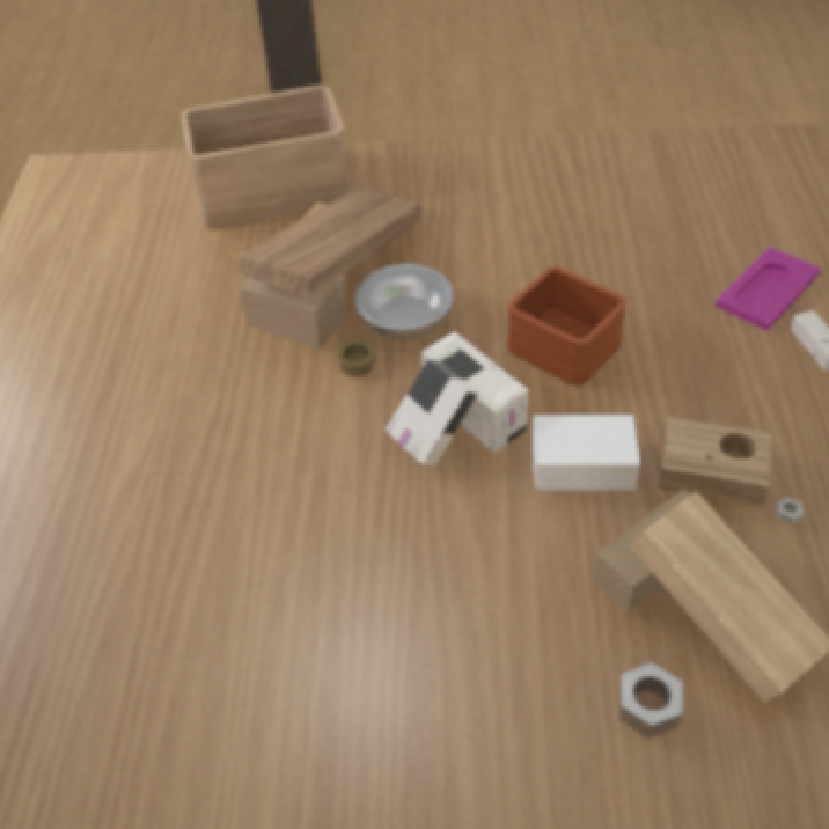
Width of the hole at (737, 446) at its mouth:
2.8 centimetres
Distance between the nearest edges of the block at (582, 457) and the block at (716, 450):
1.8 centimetres
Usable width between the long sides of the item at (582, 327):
6.4 centimetres
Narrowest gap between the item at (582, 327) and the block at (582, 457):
6.3 centimetres
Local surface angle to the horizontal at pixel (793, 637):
18°
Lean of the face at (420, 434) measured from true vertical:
42°
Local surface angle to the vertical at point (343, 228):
73°
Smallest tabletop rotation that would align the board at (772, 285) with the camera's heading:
44°
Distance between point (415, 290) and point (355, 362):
10.4 centimetres
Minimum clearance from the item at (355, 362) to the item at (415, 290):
1.3 centimetres
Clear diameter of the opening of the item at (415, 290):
8.2 centimetres
